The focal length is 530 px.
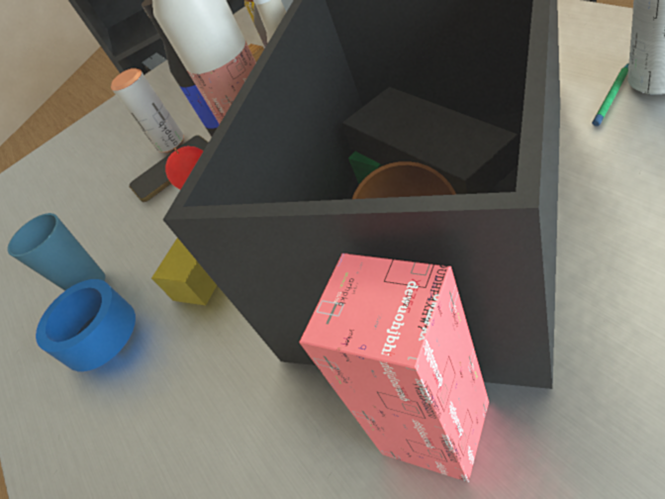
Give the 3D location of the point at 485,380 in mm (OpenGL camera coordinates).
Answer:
(132, -114, -458)

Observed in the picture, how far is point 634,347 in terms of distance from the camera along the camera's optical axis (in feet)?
1.435

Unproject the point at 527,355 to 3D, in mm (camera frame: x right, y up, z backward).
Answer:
(150, -82, -406)

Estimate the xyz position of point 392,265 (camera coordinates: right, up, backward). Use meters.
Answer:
(0.037, -0.010, -0.329)

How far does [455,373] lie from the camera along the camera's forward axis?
1.143ft

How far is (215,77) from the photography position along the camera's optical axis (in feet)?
2.263

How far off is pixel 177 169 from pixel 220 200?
352 millimetres

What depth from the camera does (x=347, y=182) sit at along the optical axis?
67.6 centimetres

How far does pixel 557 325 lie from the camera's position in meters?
0.472

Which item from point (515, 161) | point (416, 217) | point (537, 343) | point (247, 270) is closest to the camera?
point (416, 217)

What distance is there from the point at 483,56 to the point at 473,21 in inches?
1.81

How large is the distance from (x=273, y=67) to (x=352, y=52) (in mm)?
185

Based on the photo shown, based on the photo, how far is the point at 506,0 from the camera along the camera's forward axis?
562 millimetres

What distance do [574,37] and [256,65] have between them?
48.1cm

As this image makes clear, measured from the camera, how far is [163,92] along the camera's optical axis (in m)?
1.060

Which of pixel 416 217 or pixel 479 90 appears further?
pixel 479 90

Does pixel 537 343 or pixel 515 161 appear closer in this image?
pixel 537 343

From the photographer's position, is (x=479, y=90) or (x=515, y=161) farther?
(x=479, y=90)

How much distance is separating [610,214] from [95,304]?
0.611 m

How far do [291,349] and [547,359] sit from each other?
0.234 m

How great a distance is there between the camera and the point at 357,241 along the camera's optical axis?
349 mm

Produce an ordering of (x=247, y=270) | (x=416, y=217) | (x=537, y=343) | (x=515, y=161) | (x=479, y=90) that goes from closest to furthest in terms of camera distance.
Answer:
(x=416, y=217), (x=537, y=343), (x=247, y=270), (x=515, y=161), (x=479, y=90)

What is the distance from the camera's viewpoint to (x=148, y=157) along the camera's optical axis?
2.990ft
